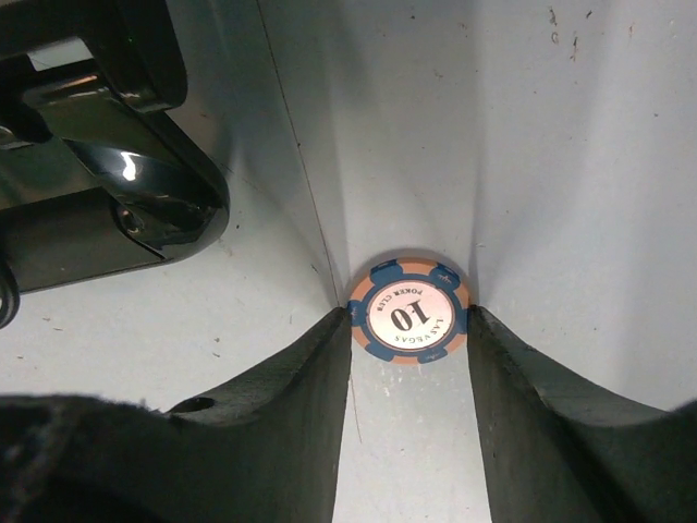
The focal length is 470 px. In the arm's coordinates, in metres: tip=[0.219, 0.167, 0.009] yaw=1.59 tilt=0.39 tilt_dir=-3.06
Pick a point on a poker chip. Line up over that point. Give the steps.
Poker chip: pixel (411, 296)
Spot straight below the gripper: (408, 317)
Offset right in the image ≈ 0.000 m
Offset up in the image ≈ 0.009 m
Image right, in the arm's axes = (cos(yaw), sin(yaw)) = (cos(1.59), sin(1.59)) = (-0.019, 1.000)
Image up, in the arm's axes = (-sin(yaw), cos(yaw)) = (-1.000, -0.019)
Move = offset right × image right + offset up × image up = 0.000 × (-0.019, 1.000) + 0.009 × (-1.000, -0.019) = (-0.009, 0.000) m
Goal = tip + move = (0.219, 0.167) + (-0.009, 0.000) = (0.210, 0.167) m
Distance to move = √((-0.009)² + 0.000²) = 0.009 m
Lined up already (within 0.02 m)? 0.009 < 0.02, so yes
